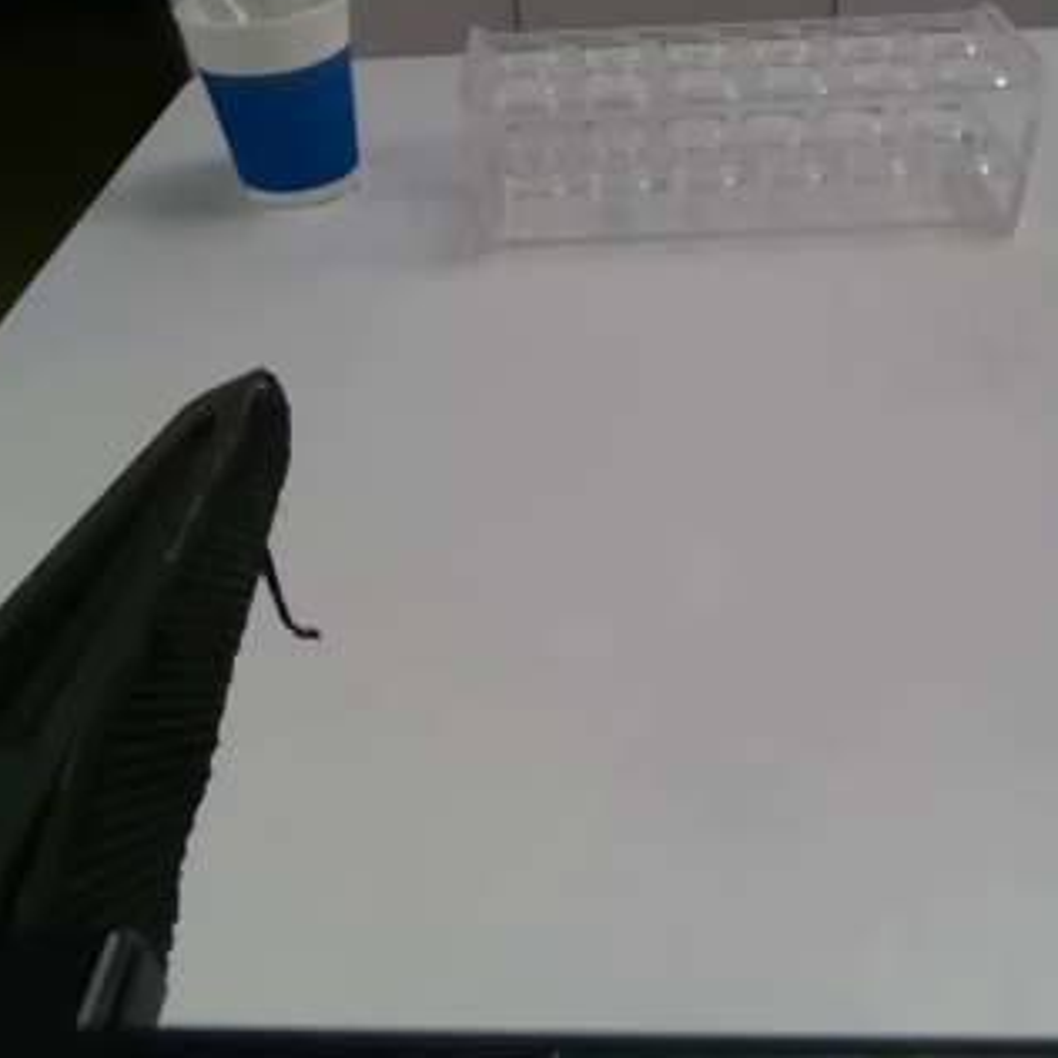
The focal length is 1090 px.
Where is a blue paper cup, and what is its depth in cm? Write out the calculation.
Location: (272, 65)
Endpoints: (210, 92), (351, 83)
Size in the image = sqrt((351 - 210)^2 + (92 - 83)^2) = 141 px
Physical size ≈ 6.3 cm
Depth = focal length * physical size / size in the image = 1090 * 6.3 / 141 = 48.7 cm
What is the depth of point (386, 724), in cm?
29.6
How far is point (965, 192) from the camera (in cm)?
47.0
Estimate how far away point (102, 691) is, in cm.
7.9
